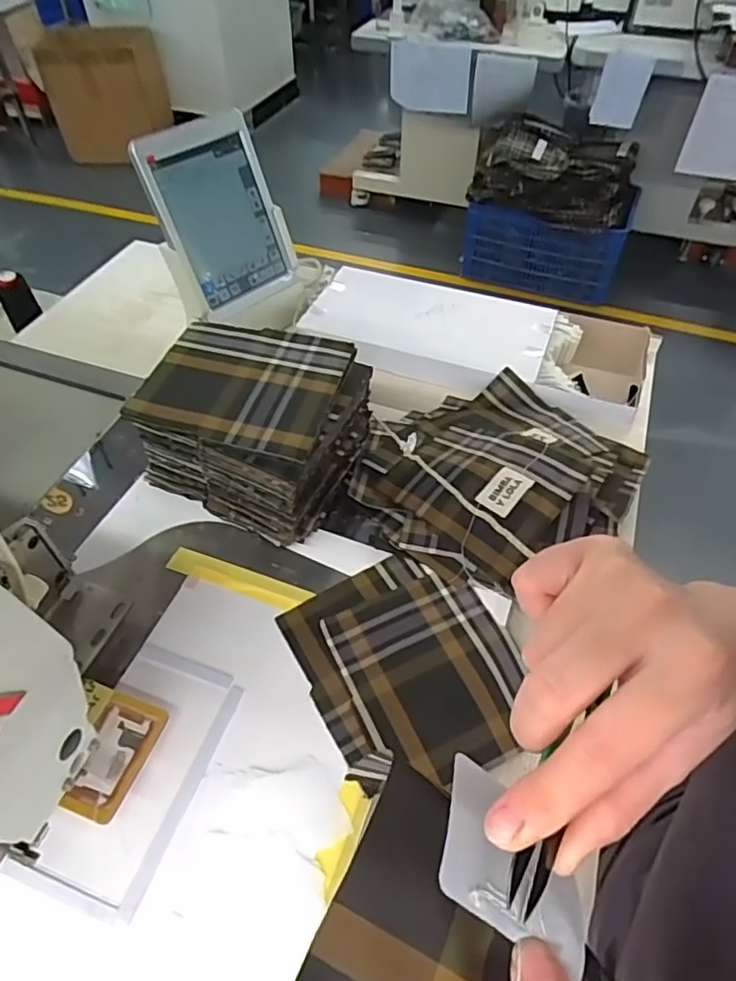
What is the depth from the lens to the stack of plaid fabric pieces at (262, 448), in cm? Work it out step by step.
Edge pixels: (155, 367), (352, 466)
Physical size across the line of sight ≈ 21.4 cm
Apparent size = √((352 − 155)² + (466 − 367)²) = 220 px
Focal length ≈ 600 px
Depth = focal length × physical size ÷ apparent size = 600 × 21.4 ÷ 220 = 58.4 cm
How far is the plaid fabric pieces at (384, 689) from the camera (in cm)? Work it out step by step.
Edge pixels: (334, 584), (449, 791)
Physical size across the line of sight ≈ 19.7 cm
Apparent size = √((449 − 334)² + (791 − 584)²) = 237 px
Depth = focal length × physical size ÷ apparent size = 600 × 19.7 ÷ 237 = 49.9 cm
